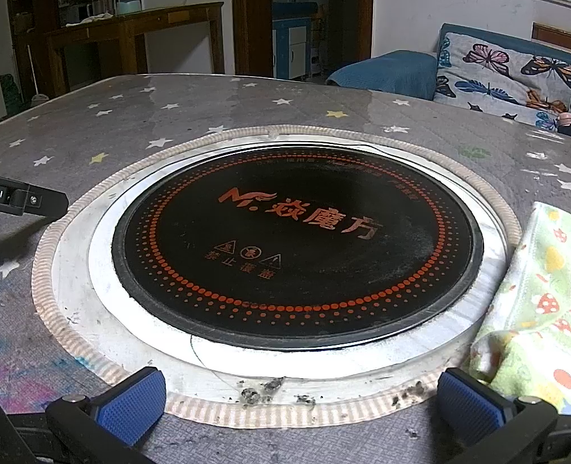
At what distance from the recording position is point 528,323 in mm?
150

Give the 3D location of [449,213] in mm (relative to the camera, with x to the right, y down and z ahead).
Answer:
(116, -15, 281)

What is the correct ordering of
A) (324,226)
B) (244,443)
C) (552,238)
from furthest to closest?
(324,226) > (552,238) > (244,443)

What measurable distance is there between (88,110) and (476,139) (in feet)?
1.70

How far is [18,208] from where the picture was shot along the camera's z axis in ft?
0.77

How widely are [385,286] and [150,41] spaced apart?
2.93 metres

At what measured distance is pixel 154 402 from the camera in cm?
13.0

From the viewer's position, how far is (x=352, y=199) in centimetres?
29.6

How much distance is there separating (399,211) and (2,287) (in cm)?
26.9

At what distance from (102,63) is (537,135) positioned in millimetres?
3504

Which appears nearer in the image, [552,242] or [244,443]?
[244,443]

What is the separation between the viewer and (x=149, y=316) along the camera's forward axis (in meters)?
0.20

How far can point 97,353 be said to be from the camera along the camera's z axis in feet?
0.58

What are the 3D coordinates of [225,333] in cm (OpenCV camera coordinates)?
(-2.8, 4.7, 19.0)

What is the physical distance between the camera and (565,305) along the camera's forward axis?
0.16 metres

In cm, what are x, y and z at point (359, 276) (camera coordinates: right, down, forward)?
(3.9, 2.4, 22.3)

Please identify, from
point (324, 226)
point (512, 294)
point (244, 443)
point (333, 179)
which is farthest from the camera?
point (333, 179)

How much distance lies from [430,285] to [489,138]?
27.5 cm

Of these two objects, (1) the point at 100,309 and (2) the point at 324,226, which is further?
(2) the point at 324,226

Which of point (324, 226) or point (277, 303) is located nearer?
point (277, 303)

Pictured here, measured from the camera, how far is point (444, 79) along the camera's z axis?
5.214 ft

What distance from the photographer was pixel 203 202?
29.9 centimetres
